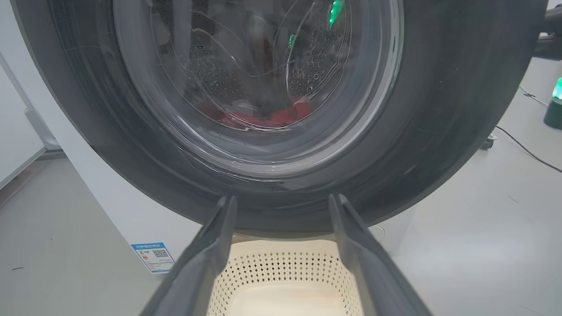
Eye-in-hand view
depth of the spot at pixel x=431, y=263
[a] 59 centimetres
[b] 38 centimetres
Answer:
a
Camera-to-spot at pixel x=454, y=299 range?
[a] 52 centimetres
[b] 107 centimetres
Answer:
a
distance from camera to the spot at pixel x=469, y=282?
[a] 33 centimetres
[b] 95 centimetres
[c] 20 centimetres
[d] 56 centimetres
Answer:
d
